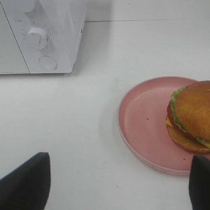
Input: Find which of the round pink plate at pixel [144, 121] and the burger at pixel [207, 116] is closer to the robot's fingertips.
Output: The burger.
